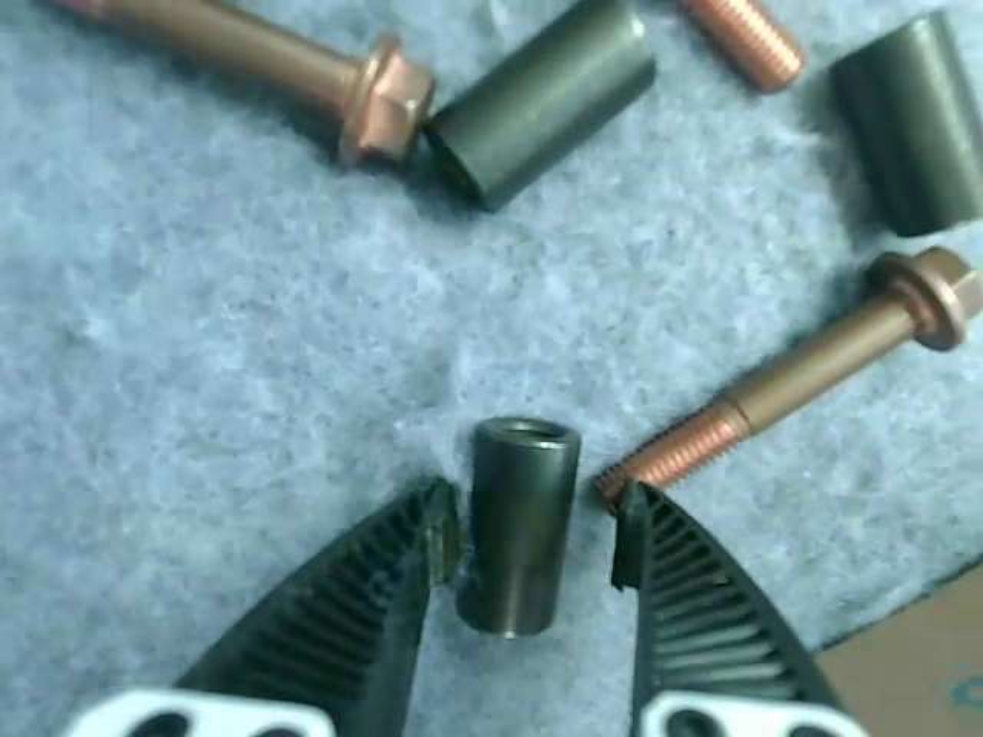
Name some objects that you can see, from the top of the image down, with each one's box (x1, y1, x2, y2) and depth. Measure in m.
1. black metal cylinder: [424, 0, 656, 210], 0.104 m
2. copper flange bolt: [55, 0, 436, 164], 0.100 m
3. copper flange bolt: [682, 0, 805, 94], 0.113 m
4. black metal cylinder: [832, 9, 983, 236], 0.113 m
5. copper flange bolt: [599, 247, 983, 508], 0.118 m
6. black metal cylinder: [458, 418, 581, 637], 0.113 m
7. brown cardboard box: [819, 565, 983, 737], 0.121 m

